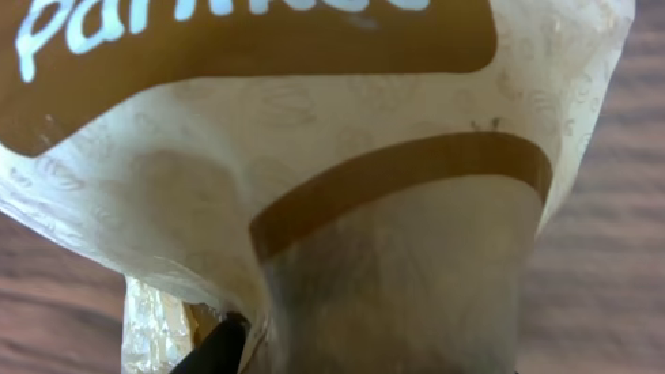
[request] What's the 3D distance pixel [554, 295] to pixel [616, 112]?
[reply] about 47 mm
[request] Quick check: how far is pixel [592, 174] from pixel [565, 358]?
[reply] about 46 mm
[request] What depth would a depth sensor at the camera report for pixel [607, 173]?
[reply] about 103 mm
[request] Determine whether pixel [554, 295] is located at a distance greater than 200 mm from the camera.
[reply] no
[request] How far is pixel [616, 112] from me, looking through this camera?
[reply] about 102 mm
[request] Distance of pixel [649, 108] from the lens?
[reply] about 101 mm
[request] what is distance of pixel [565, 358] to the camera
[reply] about 107 mm
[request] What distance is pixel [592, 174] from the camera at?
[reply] about 104 mm
